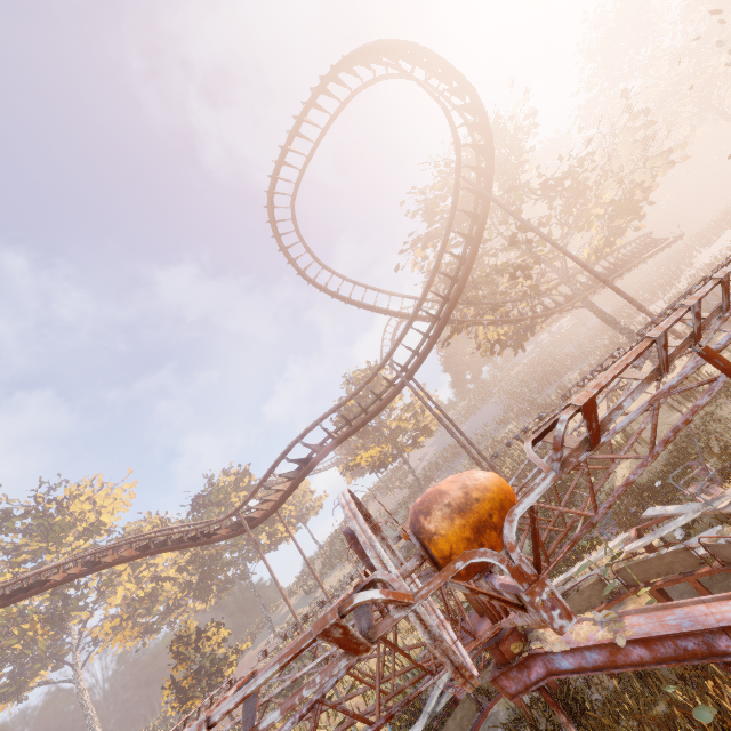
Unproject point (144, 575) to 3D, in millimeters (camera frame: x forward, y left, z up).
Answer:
(47219, 28553, -27077)

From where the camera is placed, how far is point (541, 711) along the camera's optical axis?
22.8 ft

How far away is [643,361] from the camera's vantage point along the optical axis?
6246 millimetres

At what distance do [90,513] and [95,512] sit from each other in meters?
0.58

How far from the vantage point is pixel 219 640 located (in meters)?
27.9

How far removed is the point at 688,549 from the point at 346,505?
23.9ft

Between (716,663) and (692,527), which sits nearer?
(716,663)

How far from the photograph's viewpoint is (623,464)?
46.8 feet

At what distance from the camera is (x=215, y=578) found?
42250 millimetres

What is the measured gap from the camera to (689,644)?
12.8 ft

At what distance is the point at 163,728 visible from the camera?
40.6 m

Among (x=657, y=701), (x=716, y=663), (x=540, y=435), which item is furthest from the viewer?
(x=657, y=701)

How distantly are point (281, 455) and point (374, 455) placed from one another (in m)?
19.0

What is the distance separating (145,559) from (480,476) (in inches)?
2345

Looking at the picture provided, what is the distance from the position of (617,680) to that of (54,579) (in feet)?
80.2

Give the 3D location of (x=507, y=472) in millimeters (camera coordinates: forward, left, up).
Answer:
(27594, -10736, -8063)

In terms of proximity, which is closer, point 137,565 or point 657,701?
point 657,701

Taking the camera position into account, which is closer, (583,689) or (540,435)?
(540,435)

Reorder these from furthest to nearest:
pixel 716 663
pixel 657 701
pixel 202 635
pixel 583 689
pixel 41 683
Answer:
1. pixel 41 683
2. pixel 202 635
3. pixel 583 689
4. pixel 657 701
5. pixel 716 663

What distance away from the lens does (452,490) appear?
1824 mm

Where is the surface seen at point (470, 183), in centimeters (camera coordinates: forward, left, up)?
(1420, -406, 708)

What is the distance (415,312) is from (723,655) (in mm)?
12840

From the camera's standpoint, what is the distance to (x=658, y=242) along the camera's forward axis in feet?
92.2
